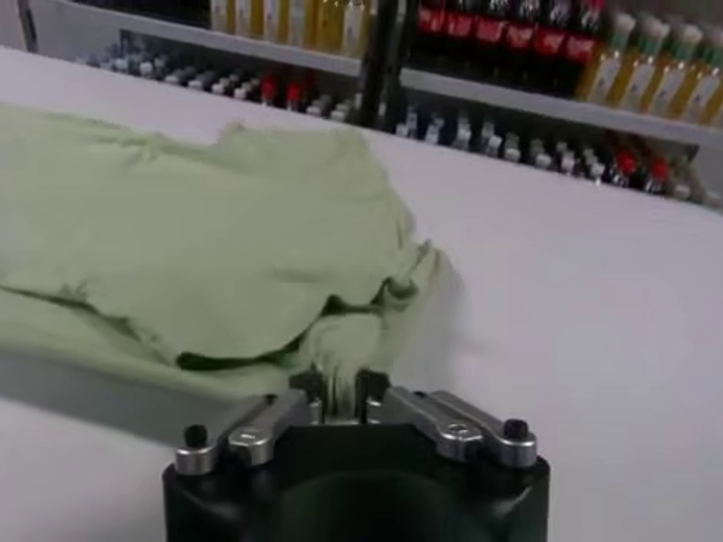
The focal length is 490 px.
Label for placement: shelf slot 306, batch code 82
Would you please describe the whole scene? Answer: A gripper with metal linkages is pinching part of a light green piece of fabric that lies on a white surface. Behind it are shelves lined with rows of bottles, some holding yellow liquid and others dark with red labels.
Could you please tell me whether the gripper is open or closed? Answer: Closed on some fabric
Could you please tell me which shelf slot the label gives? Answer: The label gives shelf slot 306.
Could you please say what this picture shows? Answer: The picture shows a gripper holding a light green cloth on a white surface, with shelves of bottles in the background.
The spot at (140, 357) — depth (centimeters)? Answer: Approx. 27.8 cm.
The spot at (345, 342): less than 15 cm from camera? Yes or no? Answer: No.
